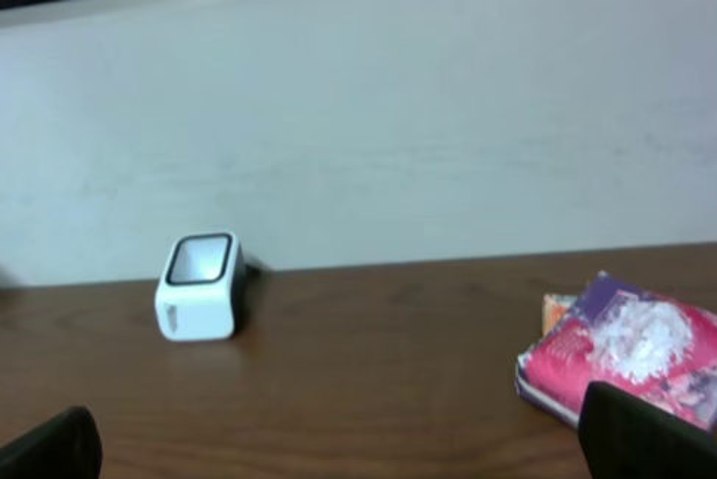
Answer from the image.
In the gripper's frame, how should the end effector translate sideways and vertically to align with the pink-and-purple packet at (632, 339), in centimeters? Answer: 22.3 cm right / 12.4 cm down
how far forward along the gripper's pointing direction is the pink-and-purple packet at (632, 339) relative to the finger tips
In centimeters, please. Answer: 22.2 cm
